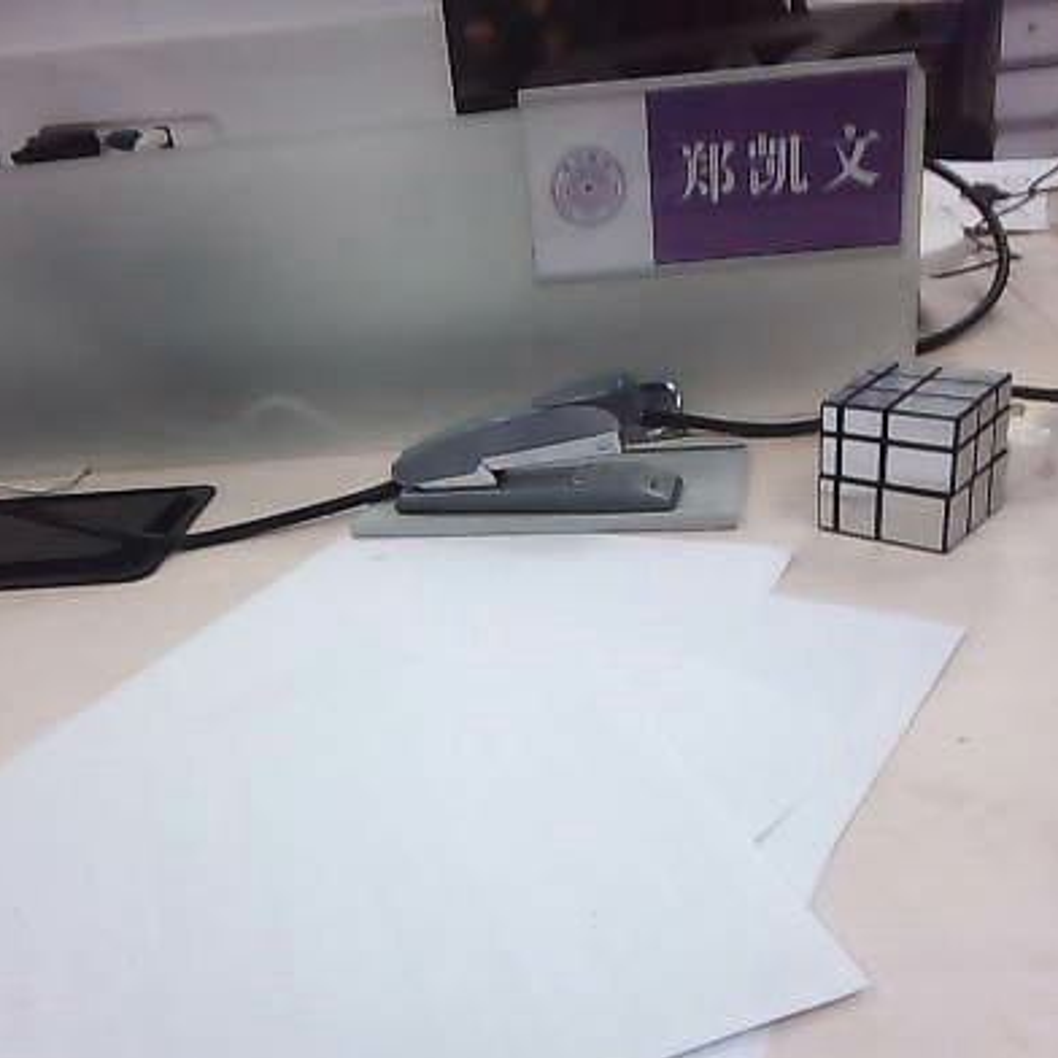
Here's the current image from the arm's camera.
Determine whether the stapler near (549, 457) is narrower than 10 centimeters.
Yes.
